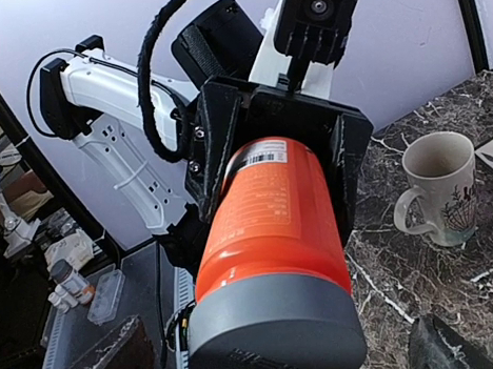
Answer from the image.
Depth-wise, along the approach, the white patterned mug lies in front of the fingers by 0.338 m.
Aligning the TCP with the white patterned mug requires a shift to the right.
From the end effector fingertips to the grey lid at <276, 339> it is 0.012 m.
